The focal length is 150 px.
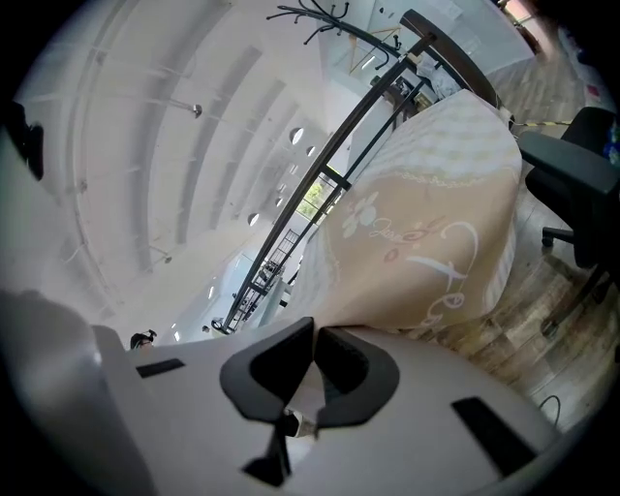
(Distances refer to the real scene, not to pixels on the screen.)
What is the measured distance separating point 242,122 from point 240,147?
2.499 feet

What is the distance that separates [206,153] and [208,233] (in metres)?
2.67

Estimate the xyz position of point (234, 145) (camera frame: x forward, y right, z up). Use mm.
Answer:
(3307, -2138, 2730)

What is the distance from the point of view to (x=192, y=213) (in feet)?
11.22

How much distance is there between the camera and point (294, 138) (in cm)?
343.3

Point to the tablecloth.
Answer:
(426, 242)

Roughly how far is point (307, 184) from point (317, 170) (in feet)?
0.39

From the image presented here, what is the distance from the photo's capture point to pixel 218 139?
8.920 ft

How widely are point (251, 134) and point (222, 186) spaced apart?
1.78 meters

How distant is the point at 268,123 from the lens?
357.6 cm

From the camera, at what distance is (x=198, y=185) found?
3055 millimetres

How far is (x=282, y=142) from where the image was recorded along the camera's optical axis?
4607mm

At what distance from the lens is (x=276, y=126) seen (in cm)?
389.3

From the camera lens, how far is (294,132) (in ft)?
11.07

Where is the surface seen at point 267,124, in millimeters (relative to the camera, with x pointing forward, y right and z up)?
(3594, -1359, 3635)
